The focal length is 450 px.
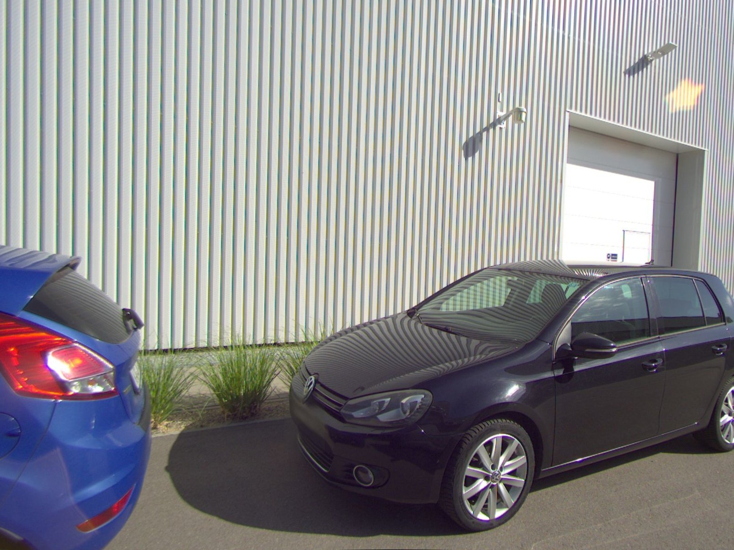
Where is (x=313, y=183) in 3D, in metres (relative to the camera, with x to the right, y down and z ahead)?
(-0.78, -1.31, 6.75)

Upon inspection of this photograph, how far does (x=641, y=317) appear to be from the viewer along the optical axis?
10.3 ft

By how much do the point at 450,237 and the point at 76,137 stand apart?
17.8ft

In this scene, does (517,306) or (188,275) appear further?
(188,275)

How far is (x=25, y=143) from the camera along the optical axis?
5.28m

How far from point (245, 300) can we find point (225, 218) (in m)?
1.10

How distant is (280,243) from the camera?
6.56 metres

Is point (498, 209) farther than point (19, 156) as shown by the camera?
Yes

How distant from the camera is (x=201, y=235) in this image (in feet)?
20.0

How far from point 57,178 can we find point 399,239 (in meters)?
4.55

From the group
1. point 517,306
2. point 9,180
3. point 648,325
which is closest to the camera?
point 648,325

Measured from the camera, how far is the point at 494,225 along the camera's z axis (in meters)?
8.25

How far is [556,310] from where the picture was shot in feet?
9.06

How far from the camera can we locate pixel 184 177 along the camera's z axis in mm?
5975

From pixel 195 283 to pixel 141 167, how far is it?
5.01ft

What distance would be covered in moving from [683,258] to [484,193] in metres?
7.09

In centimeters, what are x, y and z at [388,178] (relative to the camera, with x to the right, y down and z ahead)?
(35, -150, 728)

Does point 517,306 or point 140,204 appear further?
point 140,204

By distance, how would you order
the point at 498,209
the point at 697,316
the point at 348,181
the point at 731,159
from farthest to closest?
the point at 731,159 > the point at 498,209 > the point at 348,181 > the point at 697,316

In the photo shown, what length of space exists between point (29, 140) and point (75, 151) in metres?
0.43

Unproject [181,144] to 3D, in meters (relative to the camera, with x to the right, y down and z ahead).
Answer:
(-2.36, -1.61, 5.98)

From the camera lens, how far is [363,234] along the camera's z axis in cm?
710

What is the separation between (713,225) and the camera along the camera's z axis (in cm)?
1145
